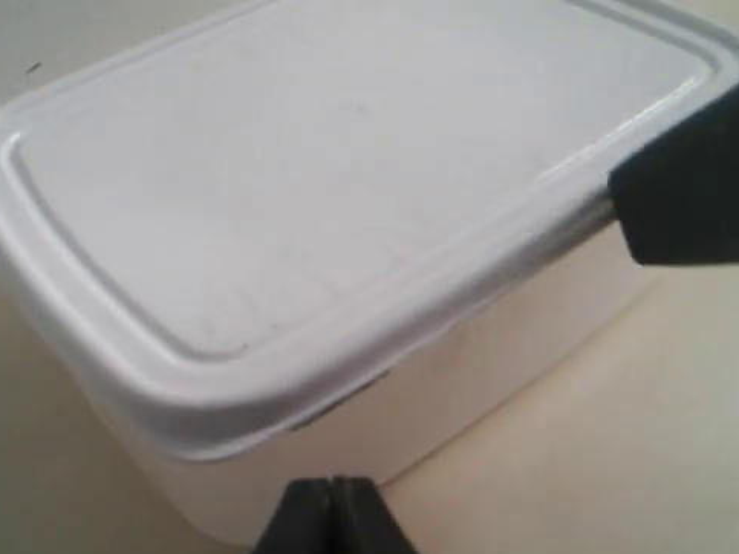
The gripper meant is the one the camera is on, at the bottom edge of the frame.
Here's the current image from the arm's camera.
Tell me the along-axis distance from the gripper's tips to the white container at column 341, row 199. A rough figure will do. 2in
